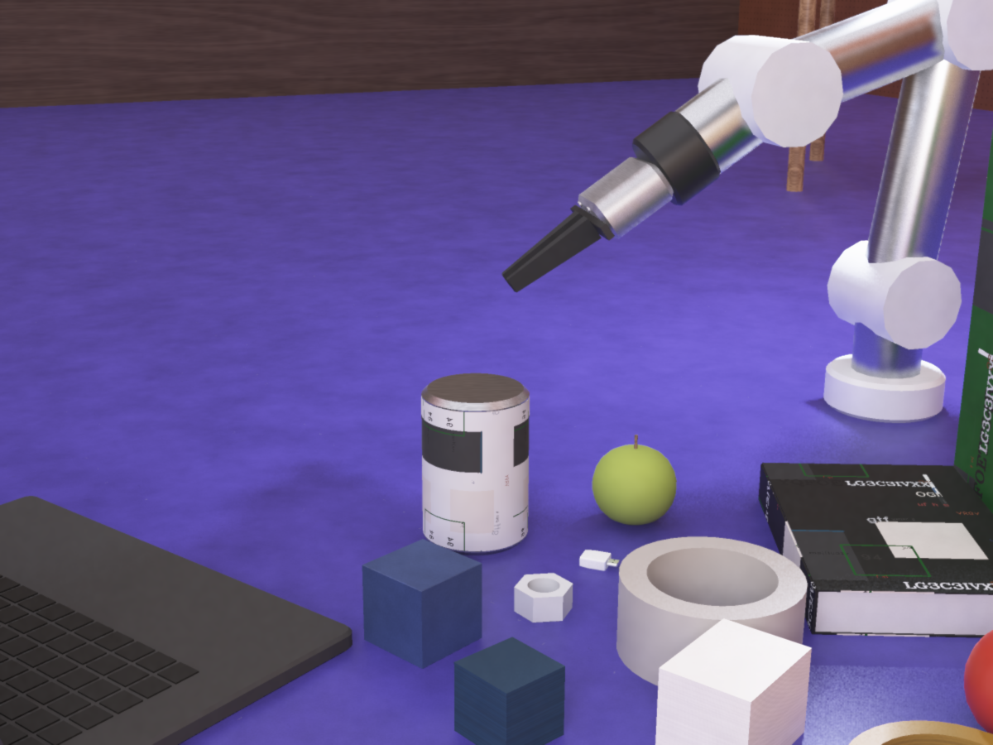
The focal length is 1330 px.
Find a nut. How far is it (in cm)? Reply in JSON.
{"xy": [543, 598], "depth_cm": 81.2}
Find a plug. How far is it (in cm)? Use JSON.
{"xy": [597, 560], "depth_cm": 88.4}
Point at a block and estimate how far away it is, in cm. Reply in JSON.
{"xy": [734, 689], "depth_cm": 64.8}
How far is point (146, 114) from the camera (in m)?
3.356
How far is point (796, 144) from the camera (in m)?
1.022
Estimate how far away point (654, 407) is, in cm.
120.4
